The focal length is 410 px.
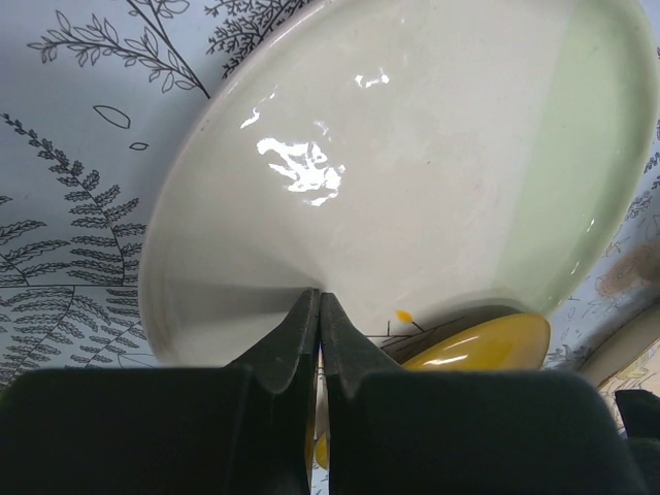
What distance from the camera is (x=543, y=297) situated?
0.221 meters

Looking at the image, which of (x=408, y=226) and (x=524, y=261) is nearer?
(x=408, y=226)

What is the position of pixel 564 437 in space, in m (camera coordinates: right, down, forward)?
(0.018, 0.014, 0.030)

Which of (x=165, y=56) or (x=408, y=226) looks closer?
(x=165, y=56)

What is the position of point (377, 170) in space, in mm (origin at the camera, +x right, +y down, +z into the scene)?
(18, -26, 128)

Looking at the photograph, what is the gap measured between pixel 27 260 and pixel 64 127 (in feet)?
0.134

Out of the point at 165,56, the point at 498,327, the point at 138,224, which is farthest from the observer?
the point at 498,327

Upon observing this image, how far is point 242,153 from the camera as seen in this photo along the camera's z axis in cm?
10.9

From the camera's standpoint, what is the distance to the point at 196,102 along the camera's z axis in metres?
0.104

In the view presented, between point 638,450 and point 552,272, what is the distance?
88 mm

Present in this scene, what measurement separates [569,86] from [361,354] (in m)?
0.123

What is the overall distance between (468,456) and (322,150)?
99 mm

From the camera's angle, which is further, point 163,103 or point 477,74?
point 477,74

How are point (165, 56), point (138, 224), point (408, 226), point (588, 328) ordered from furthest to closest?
point (588, 328)
point (408, 226)
point (138, 224)
point (165, 56)

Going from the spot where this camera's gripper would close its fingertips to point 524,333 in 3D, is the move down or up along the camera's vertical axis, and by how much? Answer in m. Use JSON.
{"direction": "down", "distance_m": 0.023}

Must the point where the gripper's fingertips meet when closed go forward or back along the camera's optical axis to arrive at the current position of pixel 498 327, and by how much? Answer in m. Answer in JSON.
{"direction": "forward", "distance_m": 0.033}

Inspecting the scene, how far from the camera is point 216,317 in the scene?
13.9 cm

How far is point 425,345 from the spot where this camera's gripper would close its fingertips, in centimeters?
7.5

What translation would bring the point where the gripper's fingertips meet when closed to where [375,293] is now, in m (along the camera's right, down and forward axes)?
(0.023, -0.001, 0.012)

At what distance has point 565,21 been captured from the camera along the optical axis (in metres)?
0.123

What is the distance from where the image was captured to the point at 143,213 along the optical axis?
0.381ft

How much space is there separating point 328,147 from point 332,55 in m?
0.025

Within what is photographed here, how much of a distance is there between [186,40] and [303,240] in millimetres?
66

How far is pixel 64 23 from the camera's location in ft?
0.279

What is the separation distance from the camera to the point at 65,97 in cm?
9.3

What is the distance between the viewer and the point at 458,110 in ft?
0.415

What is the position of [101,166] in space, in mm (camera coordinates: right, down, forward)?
(-57, -22, 105)
